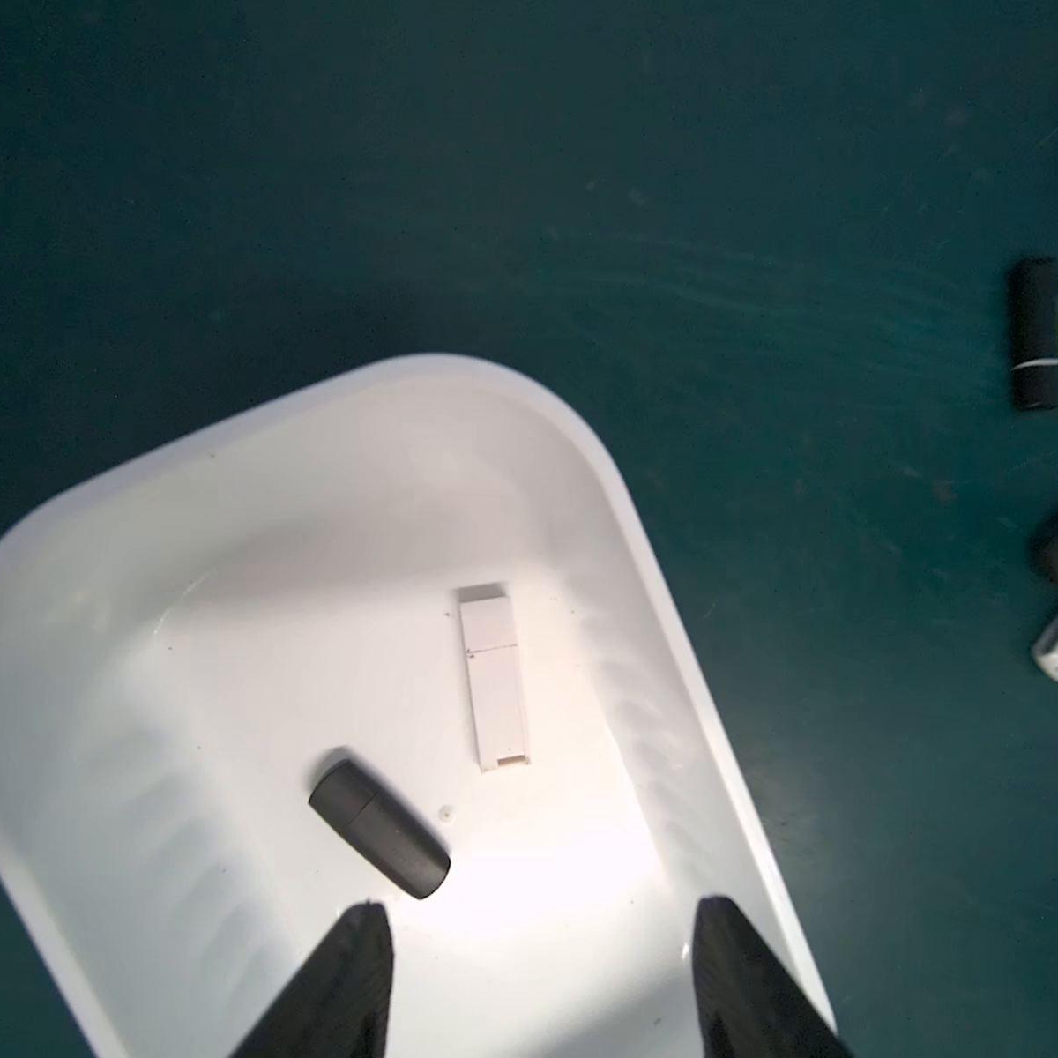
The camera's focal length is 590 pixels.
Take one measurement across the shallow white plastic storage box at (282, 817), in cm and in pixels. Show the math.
Real size ≈ 15.9 cm
Edge pixels: (23, 920), (693, 655)
Size in the image = √((693 - 23)² + (920 - 655)²) = 721 px
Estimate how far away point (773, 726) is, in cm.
22.8
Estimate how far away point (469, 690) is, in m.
0.204
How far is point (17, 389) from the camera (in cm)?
18.0
